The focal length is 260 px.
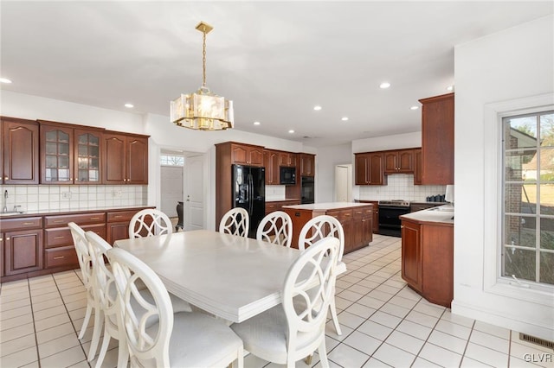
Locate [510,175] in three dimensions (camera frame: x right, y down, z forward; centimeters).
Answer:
(211, -7, 233)

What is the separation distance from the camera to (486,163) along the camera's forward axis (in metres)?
2.33

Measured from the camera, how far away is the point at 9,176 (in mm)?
3486

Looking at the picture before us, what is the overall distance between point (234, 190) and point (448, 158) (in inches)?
149

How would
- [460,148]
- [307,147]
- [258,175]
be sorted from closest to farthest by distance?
[460,148] → [258,175] → [307,147]

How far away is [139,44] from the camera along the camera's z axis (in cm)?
244

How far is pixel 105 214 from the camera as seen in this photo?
404cm

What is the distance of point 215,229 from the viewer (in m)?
5.66

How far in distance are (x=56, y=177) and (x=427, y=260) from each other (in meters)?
5.14

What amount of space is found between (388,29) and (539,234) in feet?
7.12

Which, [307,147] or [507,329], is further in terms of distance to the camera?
[307,147]

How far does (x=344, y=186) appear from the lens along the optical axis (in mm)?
9266

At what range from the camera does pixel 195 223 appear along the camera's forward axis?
6102 mm

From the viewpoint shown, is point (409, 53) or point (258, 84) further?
point (258, 84)

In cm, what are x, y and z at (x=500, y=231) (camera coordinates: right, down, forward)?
(203, 43, 234)

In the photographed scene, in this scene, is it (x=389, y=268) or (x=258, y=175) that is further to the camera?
(x=258, y=175)

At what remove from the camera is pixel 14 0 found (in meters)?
1.87

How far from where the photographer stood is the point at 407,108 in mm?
4484

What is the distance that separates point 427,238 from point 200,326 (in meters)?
2.50

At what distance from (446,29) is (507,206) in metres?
1.66

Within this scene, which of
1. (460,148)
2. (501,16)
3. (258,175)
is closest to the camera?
(501,16)

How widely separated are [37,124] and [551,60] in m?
5.86

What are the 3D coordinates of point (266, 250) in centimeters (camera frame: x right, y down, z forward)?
(-9, 57, 221)
